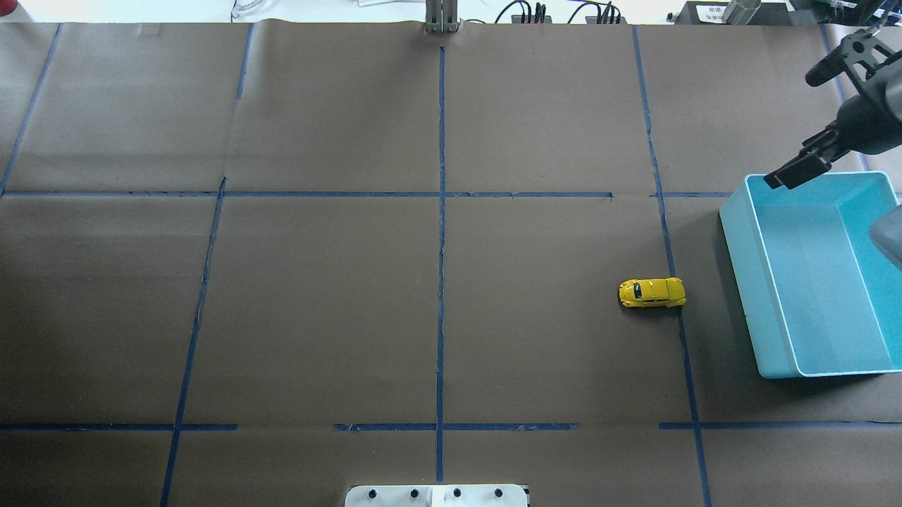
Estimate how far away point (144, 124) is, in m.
0.941
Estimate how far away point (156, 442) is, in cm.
74.1
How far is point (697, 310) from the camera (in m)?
0.824
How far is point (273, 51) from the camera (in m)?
0.998
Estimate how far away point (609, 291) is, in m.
0.833
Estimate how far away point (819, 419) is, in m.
0.765
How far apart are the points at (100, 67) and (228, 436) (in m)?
0.786
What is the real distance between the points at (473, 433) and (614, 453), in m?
0.215
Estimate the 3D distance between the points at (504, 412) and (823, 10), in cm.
122.2
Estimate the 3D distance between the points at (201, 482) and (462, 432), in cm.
39.2
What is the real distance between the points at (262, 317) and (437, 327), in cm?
29.0
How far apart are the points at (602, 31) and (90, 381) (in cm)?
113.5
